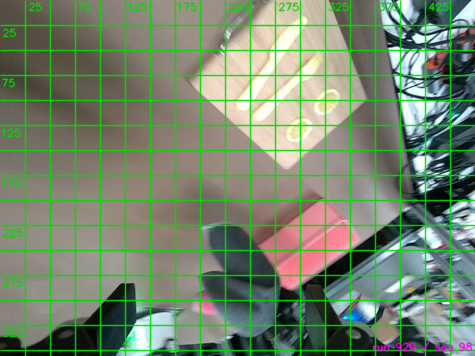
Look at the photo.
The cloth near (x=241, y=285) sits 490 mm from the camera.
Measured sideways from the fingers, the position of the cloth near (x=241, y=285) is 13 mm to the right.
